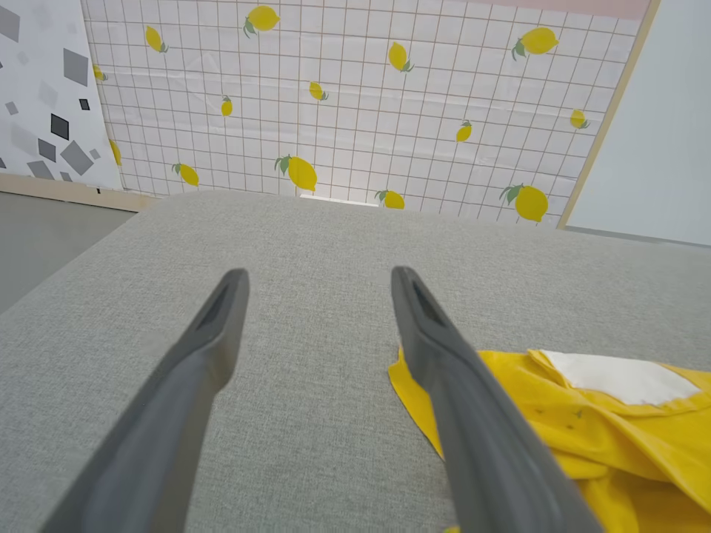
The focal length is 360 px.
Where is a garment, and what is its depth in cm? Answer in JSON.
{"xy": [670, 456], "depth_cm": 15.0}
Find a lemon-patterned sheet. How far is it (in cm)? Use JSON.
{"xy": [397, 104], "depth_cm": 82.0}
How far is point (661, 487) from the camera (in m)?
0.15
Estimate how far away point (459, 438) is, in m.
0.06
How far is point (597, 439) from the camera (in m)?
0.16
